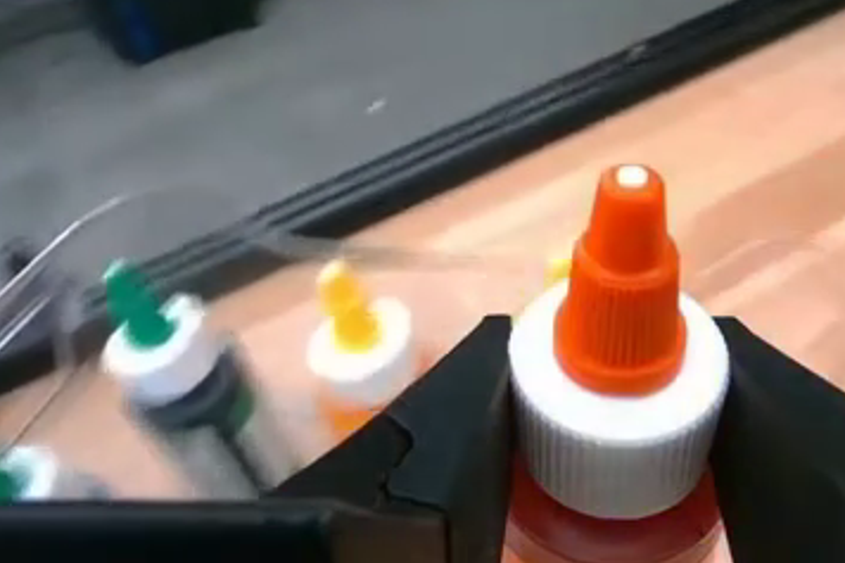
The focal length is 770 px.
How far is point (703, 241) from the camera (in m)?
0.373
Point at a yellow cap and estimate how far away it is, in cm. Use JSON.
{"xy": [342, 295], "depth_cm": 20.8}
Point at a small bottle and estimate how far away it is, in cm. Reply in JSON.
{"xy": [174, 364], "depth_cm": 22.0}
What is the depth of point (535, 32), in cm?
237.0
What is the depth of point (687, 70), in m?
0.481
